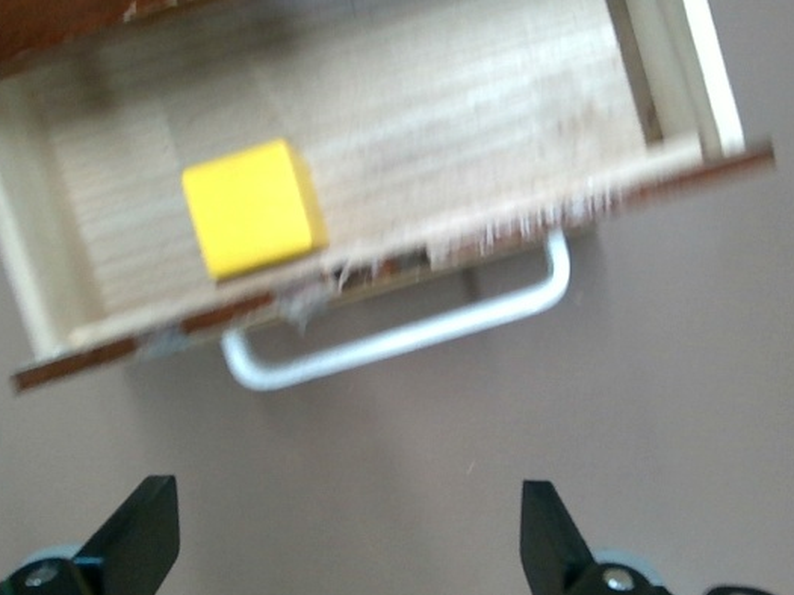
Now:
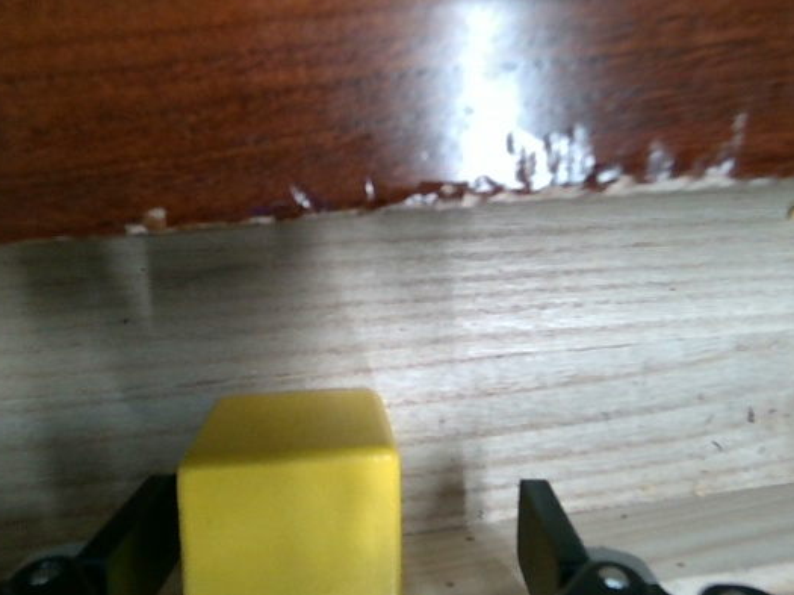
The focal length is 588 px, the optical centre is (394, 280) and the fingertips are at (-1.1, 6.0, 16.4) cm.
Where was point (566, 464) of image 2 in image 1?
[439, 181]
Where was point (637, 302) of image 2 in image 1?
[459, 67]
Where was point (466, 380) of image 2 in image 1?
[363, 140]
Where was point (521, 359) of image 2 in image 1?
[393, 120]
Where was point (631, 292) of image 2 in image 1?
[453, 62]
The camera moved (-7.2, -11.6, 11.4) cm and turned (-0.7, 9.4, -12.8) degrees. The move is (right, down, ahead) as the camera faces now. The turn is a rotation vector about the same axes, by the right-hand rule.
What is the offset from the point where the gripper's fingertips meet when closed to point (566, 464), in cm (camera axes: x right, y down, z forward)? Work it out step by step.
Same point in image 1: (439, 181)
Lens distortion: small
With the camera's turn undone = (439, 181) rotated by (0.7, -9.4, 12.8) degrees = (365, 176)
Disparity in y = 176 - 464 = -288 px
Pixels from centre = 176 - 280 = -104 px
Depth = (focal length * move down - pixels from centre * move ahead) / disparity = (588 * (-11.6) - (-104) * 11.4) / (-288) = (-6820.8 - (-1185.6)) / (-288) = -5635.2 / (-288) = 19.6 cm
Right of the camera = (x - centre x) * depth / focal length = (566 - 394) * 19.6 / 588 = 5.7 cm
Down from the camera = (y - centre y) * depth / focal length = (464 - 280) * 19.6 / 588 = 6.1 cm
From the fingertips = (right, down, depth) - fingertips = (5.7, 6.1, 19.6) - (-1.1, 6.0, 16.4) = (6.8, 0.1, 3.2) cm
Is that point where the fingertips would close? no
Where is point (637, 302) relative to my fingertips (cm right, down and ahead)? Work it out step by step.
Same point in image 1: (459, 67)
Lens distortion: small
With the camera's turn undone = (459, 67) rotated by (0.7, -9.4, 12.8) degrees = (409, 70)
Disparity in y = 70 - 302 = -232 px
Pixels from centre = 70 - 280 = -210 px
Depth = (focal length * move down - pixels from centre * move ahead) / disparity = (588 * (-11.6) - (-210) * 11.4) / (-232) = (-6820.8 - (-2394)) / (-232) = -4426.8 / (-232) = 19.1 cm
Right of the camera = (x - centre x) * depth / focal length = (637 - 394) * 19.1 / 588 = 7.9 cm
Down from the camera = (y - centre y) * depth / focal length = (302 - 280) * 19.1 / 588 = 0.7 cm
From the fingertips = (right, down, depth) - fingertips = (7.9, 0.7, 19.1) - (-1.1, 6.0, 16.4) = (9.0, -5.3, 2.7) cm
Is that point where the fingertips would close? no
